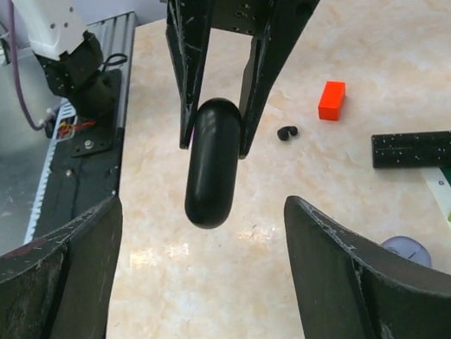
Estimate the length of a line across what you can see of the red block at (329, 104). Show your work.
Real size ≈ 5.4 cm
Opposite edges: (326, 119), (336, 82)
Size in pixels = √((336 − 326)² + (119 − 82)²) = 38 px
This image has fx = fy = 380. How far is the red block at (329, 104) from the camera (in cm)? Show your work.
Depth = focal length × real size / size in pixels = 380 × 5.4 / 38 = 54.0 cm
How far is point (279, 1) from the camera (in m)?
0.16
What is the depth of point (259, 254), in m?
0.41
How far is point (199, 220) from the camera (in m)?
0.18
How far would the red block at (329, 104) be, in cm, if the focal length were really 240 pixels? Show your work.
Depth = focal length × real size / size in pixels = 240 × 5.4 / 38 = 34.1 cm
